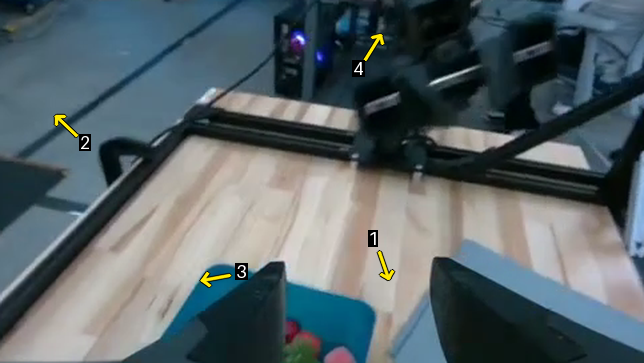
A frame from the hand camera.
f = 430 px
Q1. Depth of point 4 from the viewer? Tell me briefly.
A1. Approximately 3.03 meters.

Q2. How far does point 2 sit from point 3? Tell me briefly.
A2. Best guess: 2.42 meters.

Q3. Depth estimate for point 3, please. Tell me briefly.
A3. About 0.45 meters from the camera.

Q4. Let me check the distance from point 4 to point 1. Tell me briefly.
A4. Straight line: 2.74 meters.

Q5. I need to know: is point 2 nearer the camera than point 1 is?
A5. No

